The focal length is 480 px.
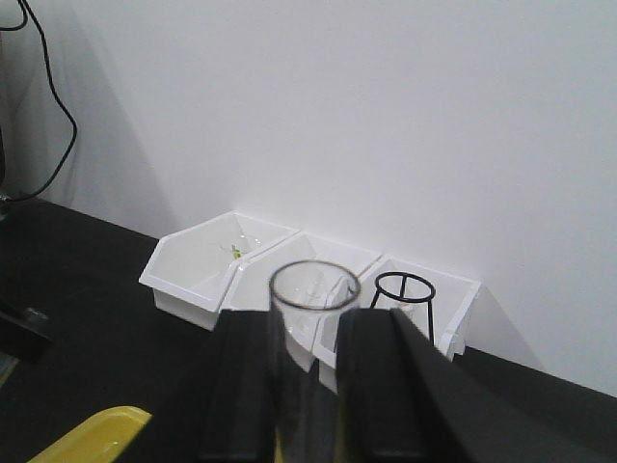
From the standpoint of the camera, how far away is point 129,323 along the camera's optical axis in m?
0.737

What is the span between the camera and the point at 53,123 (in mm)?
1130

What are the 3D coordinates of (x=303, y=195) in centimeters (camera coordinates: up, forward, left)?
(3.8, 84.1, 0.8)

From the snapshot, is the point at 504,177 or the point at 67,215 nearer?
the point at 504,177

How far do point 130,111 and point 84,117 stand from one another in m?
0.150

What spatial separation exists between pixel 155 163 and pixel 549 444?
3.310 feet

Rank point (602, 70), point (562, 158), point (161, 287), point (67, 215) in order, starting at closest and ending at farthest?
point (602, 70)
point (562, 158)
point (161, 287)
point (67, 215)

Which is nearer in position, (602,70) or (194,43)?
(602,70)

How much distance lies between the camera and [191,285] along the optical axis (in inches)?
33.30

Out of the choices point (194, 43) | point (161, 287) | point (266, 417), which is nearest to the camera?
point (266, 417)

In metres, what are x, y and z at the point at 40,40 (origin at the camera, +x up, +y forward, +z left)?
(0.390, 1.063, 0.591)

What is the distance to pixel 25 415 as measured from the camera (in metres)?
0.546

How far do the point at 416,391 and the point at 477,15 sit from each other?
0.664 meters

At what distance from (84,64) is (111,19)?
129 mm

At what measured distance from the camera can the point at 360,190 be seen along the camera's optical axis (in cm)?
78.3

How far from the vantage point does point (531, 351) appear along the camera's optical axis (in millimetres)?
709

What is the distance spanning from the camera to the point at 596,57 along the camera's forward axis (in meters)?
0.586

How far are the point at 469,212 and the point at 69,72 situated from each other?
0.896 metres

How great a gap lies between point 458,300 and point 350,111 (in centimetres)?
33.6

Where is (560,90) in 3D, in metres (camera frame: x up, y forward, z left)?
(0.162, 0.613, -0.323)

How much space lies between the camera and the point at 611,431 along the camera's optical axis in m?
0.600

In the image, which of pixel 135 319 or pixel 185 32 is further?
pixel 185 32

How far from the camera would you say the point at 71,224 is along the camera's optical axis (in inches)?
43.32
